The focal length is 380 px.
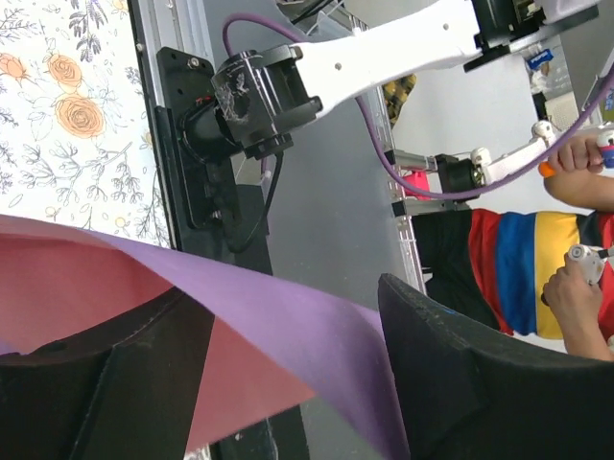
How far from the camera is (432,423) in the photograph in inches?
3.49

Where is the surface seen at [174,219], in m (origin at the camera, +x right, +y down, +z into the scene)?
(-0.125, -0.014, 0.374)

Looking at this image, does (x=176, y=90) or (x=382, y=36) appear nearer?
(x=382, y=36)

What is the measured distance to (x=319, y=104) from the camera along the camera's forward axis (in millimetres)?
322

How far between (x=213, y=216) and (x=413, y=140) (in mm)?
1967

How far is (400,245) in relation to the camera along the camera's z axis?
2.504ft

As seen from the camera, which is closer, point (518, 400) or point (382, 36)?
point (518, 400)

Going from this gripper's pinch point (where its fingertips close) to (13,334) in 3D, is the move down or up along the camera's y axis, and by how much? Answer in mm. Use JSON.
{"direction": "down", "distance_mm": 51}

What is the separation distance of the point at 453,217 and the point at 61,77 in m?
1.030

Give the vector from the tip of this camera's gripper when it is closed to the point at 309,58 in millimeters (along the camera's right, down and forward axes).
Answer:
(10, -166, 168)

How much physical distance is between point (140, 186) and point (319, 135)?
336mm

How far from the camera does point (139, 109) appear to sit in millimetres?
368

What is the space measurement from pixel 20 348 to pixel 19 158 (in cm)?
14.0

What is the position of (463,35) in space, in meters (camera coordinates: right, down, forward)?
(0.158, -0.191, 0.359)

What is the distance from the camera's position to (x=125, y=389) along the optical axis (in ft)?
0.238

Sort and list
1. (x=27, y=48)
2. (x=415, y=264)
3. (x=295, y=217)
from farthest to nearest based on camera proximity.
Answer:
(x=415, y=264), (x=295, y=217), (x=27, y=48)

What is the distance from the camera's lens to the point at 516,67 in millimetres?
1844

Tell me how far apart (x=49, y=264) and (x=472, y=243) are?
3.451ft

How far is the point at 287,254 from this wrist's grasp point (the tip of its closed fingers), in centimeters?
34.5

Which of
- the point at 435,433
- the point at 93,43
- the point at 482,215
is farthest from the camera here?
the point at 482,215

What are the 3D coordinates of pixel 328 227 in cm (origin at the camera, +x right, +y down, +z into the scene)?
(4.5, -0.9, 57.9)

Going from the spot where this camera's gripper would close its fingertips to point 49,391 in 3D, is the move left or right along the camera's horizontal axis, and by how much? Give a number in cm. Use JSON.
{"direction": "left", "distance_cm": 3.3}

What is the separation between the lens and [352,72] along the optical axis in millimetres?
332

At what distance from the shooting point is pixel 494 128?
195.4 cm

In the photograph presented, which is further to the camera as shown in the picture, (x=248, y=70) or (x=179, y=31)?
(x=179, y=31)

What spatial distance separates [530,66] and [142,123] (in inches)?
82.73

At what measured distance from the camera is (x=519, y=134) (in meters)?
1.915
